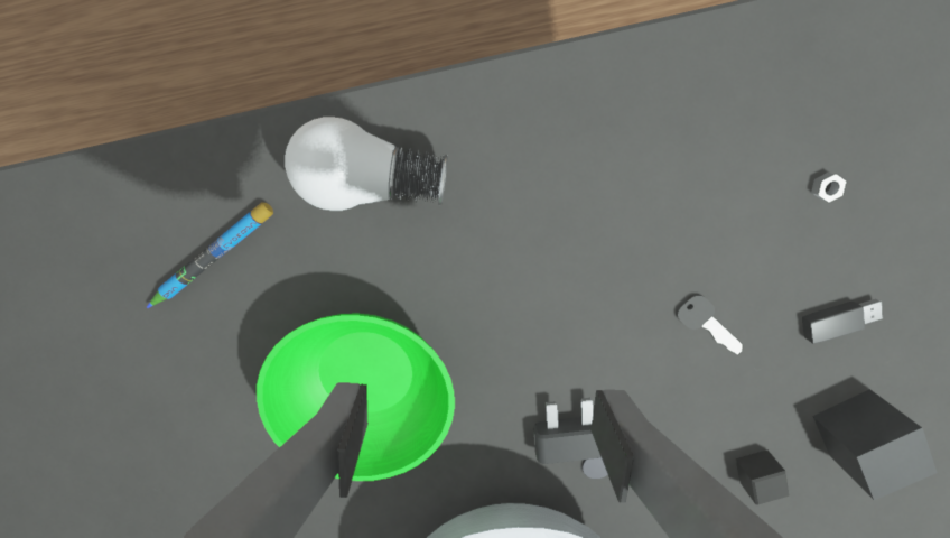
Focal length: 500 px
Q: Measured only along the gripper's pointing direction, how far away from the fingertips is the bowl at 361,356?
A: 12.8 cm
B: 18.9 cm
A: A
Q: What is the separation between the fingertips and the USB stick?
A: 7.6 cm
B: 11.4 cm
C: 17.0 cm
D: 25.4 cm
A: D
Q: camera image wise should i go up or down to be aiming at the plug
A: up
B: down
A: B
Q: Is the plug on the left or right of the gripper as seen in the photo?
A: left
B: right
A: B
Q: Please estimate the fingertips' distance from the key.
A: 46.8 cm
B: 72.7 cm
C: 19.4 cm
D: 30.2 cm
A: C
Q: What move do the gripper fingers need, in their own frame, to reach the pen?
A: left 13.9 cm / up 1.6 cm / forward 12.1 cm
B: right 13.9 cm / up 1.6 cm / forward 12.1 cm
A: A
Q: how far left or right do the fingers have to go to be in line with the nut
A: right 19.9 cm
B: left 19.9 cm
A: A
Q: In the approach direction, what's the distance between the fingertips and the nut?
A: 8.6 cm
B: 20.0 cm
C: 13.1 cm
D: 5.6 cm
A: C
